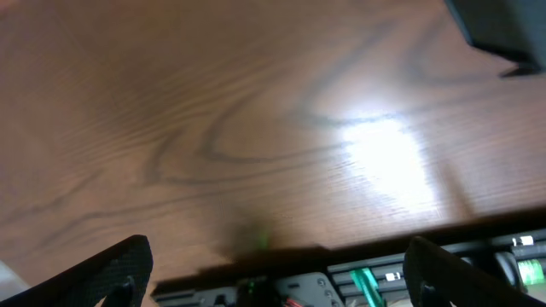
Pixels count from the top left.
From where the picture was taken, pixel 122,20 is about 0.26 meters away.
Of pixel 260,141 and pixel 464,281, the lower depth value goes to pixel 464,281.
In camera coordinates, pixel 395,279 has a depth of 0.29 meters.
